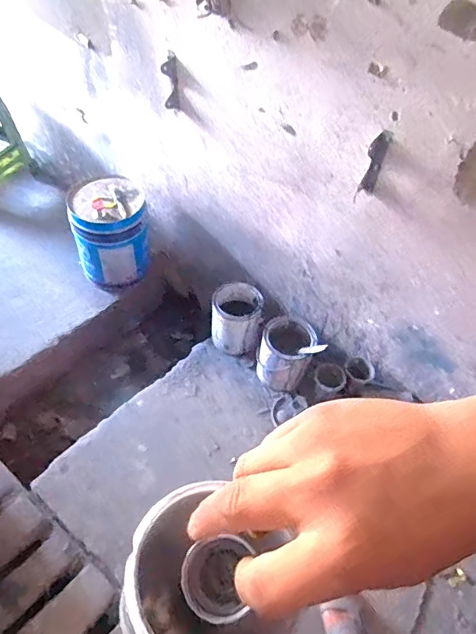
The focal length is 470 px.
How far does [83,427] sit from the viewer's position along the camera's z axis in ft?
6.129

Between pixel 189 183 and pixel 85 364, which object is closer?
pixel 189 183

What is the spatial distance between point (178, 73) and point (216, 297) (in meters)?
0.709

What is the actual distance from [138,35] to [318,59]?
633 millimetres

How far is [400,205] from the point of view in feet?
3.811

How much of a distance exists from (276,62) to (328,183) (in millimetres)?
324

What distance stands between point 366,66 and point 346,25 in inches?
3.59

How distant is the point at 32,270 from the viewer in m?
1.967

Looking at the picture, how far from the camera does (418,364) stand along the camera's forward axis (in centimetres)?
149.8

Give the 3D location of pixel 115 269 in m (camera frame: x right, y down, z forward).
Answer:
(-0.474, -0.183, 1.800)

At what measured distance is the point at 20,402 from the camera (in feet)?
5.678

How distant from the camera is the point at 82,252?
180.8 centimetres

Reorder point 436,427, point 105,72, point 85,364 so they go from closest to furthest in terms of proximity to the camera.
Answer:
point 436,427 < point 105,72 < point 85,364

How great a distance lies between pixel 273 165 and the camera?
4.475ft

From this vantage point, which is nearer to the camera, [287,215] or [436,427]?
[436,427]

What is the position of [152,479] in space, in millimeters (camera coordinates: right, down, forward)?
(-263, 495, 1427)

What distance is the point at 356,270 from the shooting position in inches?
55.29

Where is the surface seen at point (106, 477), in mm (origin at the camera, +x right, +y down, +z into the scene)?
(-390, 476, 1383)

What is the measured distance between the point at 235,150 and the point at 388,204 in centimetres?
51.4

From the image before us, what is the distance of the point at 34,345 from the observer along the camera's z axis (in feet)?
5.826

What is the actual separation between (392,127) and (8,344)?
1.501 metres

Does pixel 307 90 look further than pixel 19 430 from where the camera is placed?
No

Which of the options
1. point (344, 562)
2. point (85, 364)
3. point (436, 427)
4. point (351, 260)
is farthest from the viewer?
point (85, 364)
